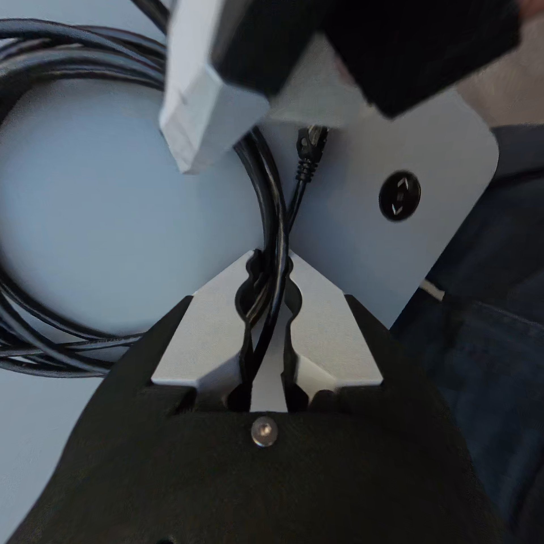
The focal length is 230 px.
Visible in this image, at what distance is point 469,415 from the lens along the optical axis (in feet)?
0.55

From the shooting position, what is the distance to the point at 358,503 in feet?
0.13

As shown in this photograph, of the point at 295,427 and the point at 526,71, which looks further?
the point at 526,71

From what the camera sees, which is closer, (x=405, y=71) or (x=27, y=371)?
(x=405, y=71)

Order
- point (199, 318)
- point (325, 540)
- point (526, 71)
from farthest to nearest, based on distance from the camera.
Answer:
point (526, 71)
point (199, 318)
point (325, 540)

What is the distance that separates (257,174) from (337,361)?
0.331 feet

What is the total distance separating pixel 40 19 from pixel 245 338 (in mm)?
155

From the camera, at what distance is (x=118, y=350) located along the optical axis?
14.9cm

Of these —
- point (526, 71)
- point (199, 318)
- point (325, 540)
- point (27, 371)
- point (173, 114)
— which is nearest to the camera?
point (325, 540)

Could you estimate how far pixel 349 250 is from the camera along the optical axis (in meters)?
0.17

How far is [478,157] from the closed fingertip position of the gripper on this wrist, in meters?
0.17

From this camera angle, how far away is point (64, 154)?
0.12 meters

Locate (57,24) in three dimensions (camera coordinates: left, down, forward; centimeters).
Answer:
(9.0, -10.4, 9.6)

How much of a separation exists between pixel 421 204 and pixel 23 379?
29.5cm

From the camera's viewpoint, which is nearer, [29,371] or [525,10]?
[525,10]

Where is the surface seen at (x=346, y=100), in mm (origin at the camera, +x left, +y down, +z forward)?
(-22, -51, 68)

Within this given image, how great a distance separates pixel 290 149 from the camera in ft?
0.47

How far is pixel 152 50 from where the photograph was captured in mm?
109

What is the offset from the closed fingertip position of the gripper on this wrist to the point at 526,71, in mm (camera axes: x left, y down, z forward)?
(-1086, -838, 819)

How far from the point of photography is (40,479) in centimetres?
16.1

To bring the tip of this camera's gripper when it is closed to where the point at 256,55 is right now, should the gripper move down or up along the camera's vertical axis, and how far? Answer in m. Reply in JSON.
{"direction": "up", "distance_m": 0.022}

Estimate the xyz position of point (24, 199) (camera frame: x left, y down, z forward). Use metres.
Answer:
(0.130, -0.038, 0.120)

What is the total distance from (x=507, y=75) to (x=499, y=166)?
4.320ft

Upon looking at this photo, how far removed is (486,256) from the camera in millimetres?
194

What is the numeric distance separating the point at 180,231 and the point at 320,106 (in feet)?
0.34

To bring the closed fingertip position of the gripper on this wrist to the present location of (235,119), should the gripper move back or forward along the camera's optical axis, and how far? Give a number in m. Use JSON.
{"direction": "back", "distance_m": 0.098}

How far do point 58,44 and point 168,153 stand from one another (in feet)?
0.18
